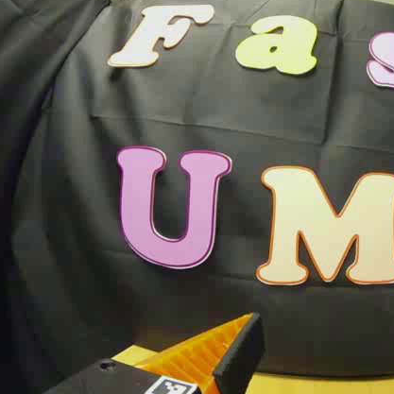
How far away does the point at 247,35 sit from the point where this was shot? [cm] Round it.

About 74 cm.

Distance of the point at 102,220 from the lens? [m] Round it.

Roughly 0.90 m from the viewpoint.

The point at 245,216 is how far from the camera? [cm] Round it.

Looks like 73 cm.

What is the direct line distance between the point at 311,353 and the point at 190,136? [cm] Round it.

I'd say 71 cm.

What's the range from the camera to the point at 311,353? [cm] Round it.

66 cm from the camera.

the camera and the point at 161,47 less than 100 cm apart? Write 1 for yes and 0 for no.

1

